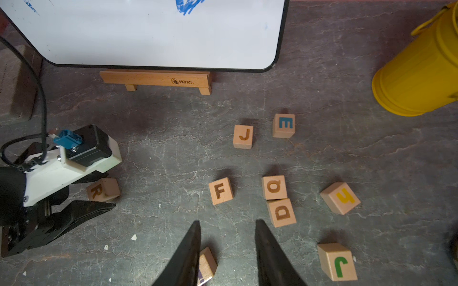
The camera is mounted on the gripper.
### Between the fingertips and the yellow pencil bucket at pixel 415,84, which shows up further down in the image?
The fingertips.

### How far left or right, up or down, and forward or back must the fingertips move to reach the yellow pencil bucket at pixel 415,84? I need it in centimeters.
Right: 24.8 cm, up: 5.5 cm and forward: 15.8 cm.

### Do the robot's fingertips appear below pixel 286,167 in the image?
Yes.

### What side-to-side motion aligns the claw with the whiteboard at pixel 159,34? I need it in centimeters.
Left: 9.8 cm.

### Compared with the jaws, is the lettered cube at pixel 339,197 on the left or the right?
Right.

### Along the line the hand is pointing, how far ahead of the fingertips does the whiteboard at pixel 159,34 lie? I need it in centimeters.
20.7 cm.

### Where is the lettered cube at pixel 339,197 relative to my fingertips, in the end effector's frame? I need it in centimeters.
Right: 14.9 cm, down: 7.1 cm and forward: 9.8 cm.

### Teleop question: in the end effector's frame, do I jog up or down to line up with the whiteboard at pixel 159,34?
Up.

